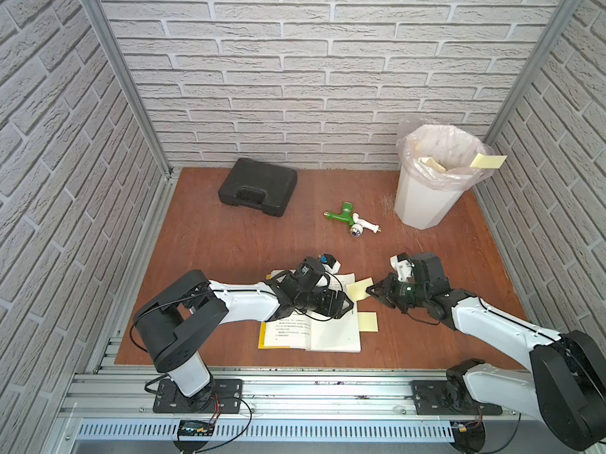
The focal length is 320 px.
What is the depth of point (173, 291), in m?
0.493
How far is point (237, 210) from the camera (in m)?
1.109
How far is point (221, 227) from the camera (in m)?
1.069
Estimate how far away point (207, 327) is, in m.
0.457
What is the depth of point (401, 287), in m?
0.777
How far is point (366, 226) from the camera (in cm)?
105.0
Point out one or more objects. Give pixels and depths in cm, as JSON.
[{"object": "pink plastic bin liner", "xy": [431, 162], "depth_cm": 84.3}, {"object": "green white toy faucet", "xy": [357, 224], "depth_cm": 104.4}, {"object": "aluminium frame rail", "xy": [271, 395], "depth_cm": 76.8}, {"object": "white trash bin", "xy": [423, 206], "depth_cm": 95.5}, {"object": "black plastic tool case", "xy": [268, 188], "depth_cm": 108.9}]
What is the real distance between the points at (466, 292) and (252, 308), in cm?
43.4
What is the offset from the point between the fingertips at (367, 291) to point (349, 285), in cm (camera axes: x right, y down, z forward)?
-4.5, -0.7, 2.8
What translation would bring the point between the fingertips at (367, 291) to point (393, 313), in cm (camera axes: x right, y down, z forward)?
7.7, 6.6, 1.6
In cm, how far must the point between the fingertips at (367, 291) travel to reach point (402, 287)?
12.2
